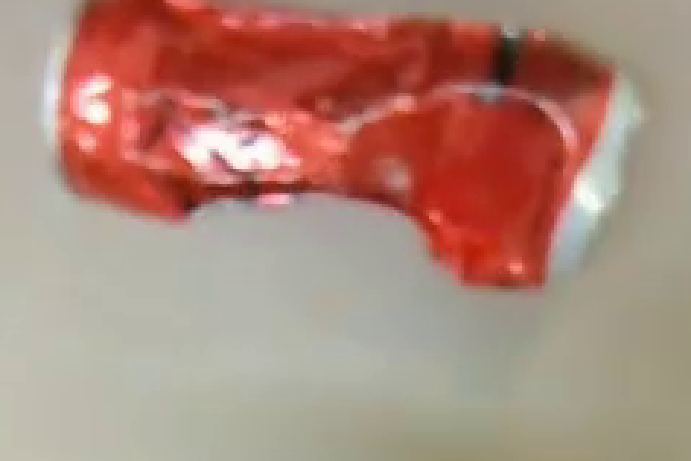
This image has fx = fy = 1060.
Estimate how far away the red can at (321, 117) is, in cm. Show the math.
Real size ≈ 12.4 cm
Edge pixels: (54, 61), (619, 180)
Size in pixels = √((619 - 54)² + (180 - 61)²) = 577 px
Distance = focal length · real size / size in pixels = 1060 · 12.4 / 577 = 22.8 cm
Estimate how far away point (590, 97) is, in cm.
20.8
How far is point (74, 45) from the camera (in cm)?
22.3
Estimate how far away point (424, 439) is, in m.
0.270
